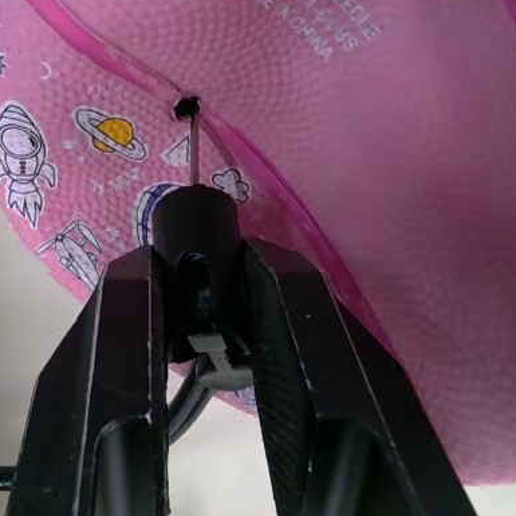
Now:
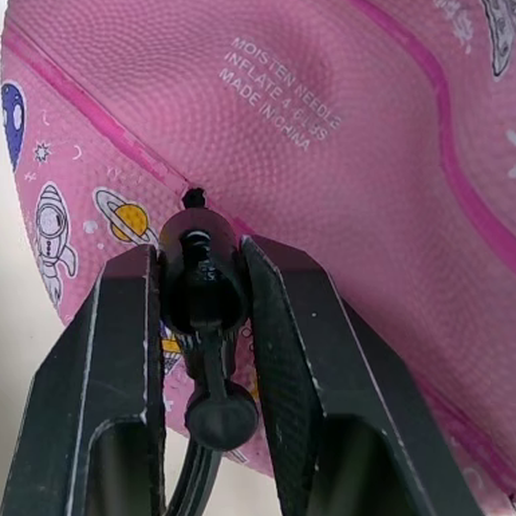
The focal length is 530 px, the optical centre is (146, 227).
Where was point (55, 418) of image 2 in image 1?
on the gripper
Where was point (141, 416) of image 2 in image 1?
on the gripper
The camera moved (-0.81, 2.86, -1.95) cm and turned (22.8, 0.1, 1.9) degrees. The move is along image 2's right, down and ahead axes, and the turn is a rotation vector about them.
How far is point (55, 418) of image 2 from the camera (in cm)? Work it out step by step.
Same point in image 1: it moves with the camera, so can't triangulate
Depth by eye ≈ 6.1 cm
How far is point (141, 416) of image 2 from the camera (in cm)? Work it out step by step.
Same point in image 1: it moves with the camera, so can't triangulate
Depth by eye ≈ 6.0 cm
